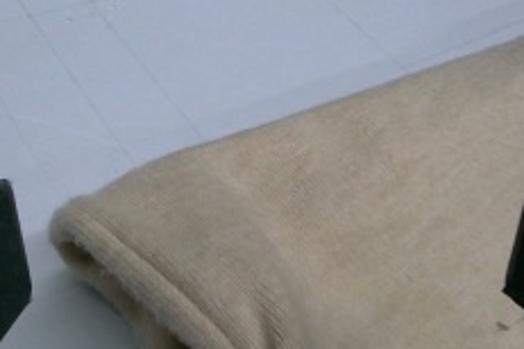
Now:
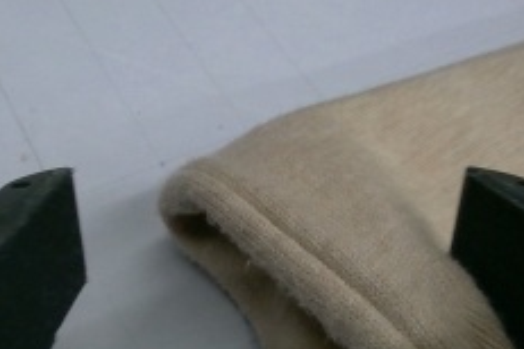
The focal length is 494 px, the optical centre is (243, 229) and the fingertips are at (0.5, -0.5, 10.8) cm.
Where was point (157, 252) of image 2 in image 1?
[59, 280]
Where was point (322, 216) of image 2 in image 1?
[159, 234]
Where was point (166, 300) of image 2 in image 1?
[68, 326]
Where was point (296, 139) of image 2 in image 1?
[157, 177]
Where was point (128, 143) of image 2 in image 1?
[36, 189]
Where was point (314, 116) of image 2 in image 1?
[178, 159]
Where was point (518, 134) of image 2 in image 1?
[347, 165]
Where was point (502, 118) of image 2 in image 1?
[335, 153]
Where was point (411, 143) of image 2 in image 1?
[260, 177]
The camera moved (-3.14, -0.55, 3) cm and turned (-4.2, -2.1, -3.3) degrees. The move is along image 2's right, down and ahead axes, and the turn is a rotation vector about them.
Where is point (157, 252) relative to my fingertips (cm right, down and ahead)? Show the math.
In image 1: (59, 280)
Lens distortion: small
With the camera's turn undone = (59, 280) rotated by (4.2, 2.1, 3.3) degrees = (79, 233)
Parallax in x = 79 - 157 = -78 px
Pixels from centre = 79 - 243 = -164 px
Depth = (focal length × move right - pixels from centre × move ahead) / parallax = (494 × (-3.14) - (-164) × 3) / (-78) = (-1551.16 - (-492)) / (-78) = -1059.16 / (-78) = 13.6 cm
Right of the camera = (x - centre x) × depth / focal length = (157 - 243) × 13.6 / 494 = -2.4 cm
Down from the camera = (y - centre y) × depth / focal length = (252 - 229) × 13.6 / 494 = 0.6 cm
From the fingertips = (right, down, depth) - fingertips = (-2.4, 0.6, 13.6) - (0.5, -0.5, 10.8) = (-2.9, 1.1, 2.8) cm
Between the fingers? no
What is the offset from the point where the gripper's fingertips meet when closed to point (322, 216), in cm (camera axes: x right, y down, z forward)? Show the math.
In image 1: (159, 234)
Lens distortion: small
With the camera's turn undone = (159, 234) rotated by (4.2, 2.1, 3.3) degrees = (178, 194)
Parallax in x = 178 - 322 = -144 px
Pixels from centre = 178 - 243 = -65 px
Depth = (focal length × move right - pixels from centre × move ahead) / parallax = (494 × (-3.14) - (-65) × 3) / (-144) = (-1551.16 - (-195)) / (-144) = -1356.16 / (-144) = 9.4 cm
Right of the camera = (x - centre x) × depth / focal length = (322 - 243) × 9.4 / 494 = 1.5 cm
Down from the camera = (y - centre y) × depth / focal length = (216 - 229) × 9.4 / 494 = -0.2 cm
From the fingertips = (right, down, depth) - fingertips = (1.5, -0.2, 9.4) - (0.5, -0.5, 10.8) = (1.0, 0.3, -1.4) cm
Between the fingers? yes
